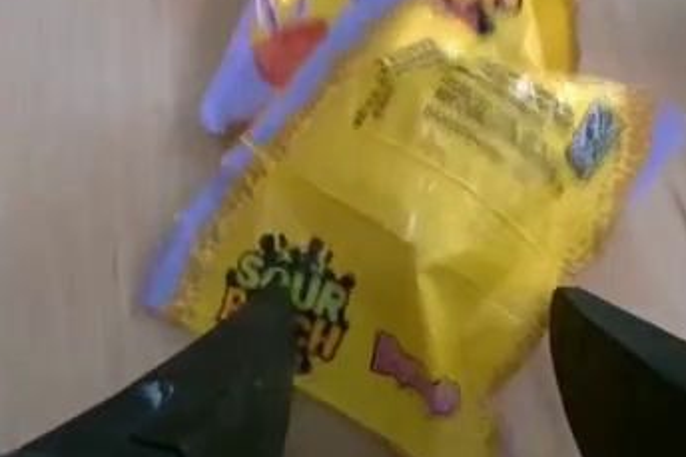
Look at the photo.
Tell me the horizontal and vertical moves to align the end effector with the yellow candy packet at [417, 190].
Approximately 0.4 cm to the left and 2.3 cm up.
Find the distance between the yellow candy packet at [417, 190] and the camera.
10.4 cm, roughly.
